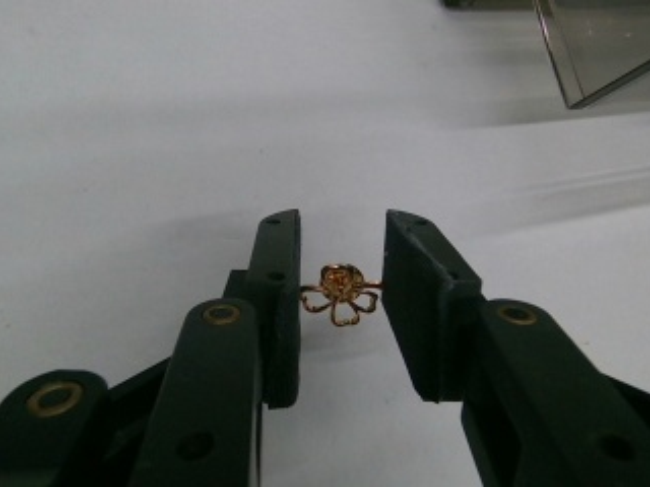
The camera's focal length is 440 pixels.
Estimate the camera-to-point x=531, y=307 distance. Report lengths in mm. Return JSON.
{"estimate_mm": 77}
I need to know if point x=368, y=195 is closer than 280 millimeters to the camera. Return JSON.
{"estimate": true}
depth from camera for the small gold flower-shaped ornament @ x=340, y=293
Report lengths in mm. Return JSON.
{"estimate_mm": 95}
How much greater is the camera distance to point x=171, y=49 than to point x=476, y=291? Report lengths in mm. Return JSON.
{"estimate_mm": 62}
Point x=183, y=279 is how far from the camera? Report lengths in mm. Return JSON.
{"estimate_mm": 126}
